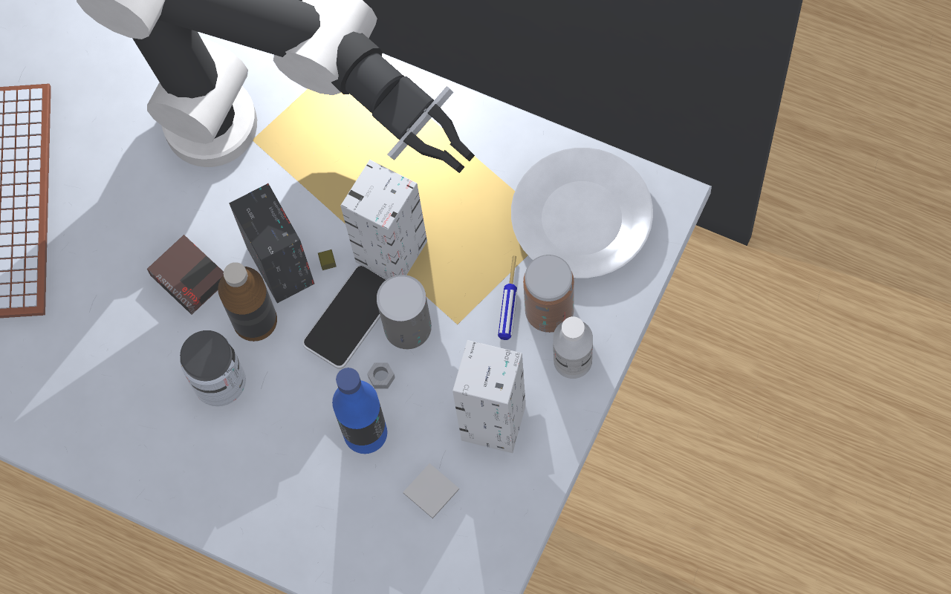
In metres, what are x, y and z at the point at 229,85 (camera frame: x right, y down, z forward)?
(-0.340, -0.293, 2.782)

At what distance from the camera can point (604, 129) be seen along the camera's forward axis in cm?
354.6

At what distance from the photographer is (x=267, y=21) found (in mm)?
2616

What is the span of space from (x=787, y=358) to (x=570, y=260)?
37.68 inches

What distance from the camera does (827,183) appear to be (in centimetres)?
376.1

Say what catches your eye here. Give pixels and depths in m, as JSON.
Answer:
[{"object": "jar", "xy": [212, 368], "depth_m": 2.653}, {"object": "box", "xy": [489, 396], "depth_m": 2.519}]

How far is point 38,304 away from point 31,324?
0.030 m

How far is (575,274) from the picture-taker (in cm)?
278.1

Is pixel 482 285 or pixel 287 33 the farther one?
pixel 482 285

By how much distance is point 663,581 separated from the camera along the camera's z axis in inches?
138.07

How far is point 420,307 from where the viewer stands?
2.670m

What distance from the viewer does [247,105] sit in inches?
113.53

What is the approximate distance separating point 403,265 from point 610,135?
883 millimetres

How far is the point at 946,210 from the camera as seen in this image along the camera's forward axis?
12.239 ft

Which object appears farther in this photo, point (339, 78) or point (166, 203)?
point (166, 203)

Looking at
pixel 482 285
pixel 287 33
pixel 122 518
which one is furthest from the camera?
pixel 122 518

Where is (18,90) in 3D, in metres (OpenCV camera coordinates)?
(-0.665, -0.300, 2.928)

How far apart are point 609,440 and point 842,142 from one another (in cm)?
73.4
